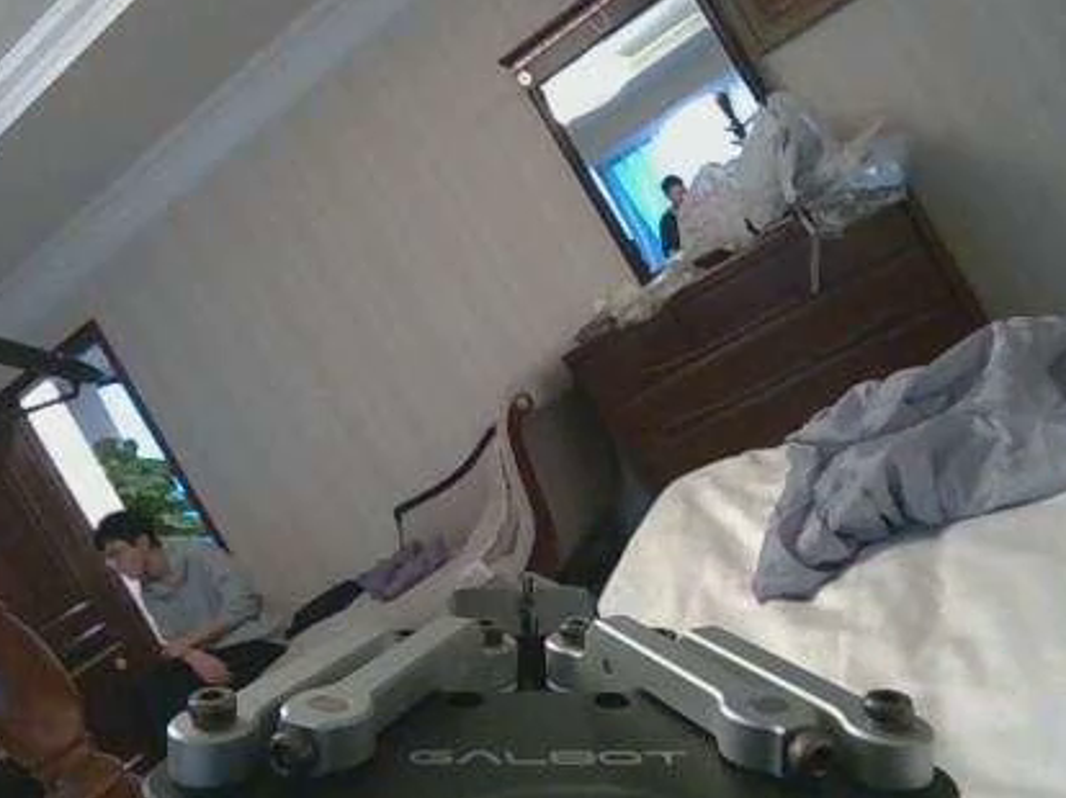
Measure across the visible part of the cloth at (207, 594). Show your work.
Physical size ≈ 37.5 cm
Opposite edges: (157, 630), (239, 572)
Size in the image = √((239 - 157)² + (630 - 572)²) = 100 px
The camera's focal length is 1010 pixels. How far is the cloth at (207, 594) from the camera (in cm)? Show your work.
Depth = focal length · physical size / size in the image = 1010 · 37.5 / 100 = 378.8 cm
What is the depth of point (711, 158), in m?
3.477
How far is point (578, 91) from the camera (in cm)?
359.4
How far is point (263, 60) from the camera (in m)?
4.010
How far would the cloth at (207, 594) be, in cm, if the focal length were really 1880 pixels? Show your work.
Depth = focal length · physical size / size in the image = 1880 · 37.5 / 100 = 705.0 cm
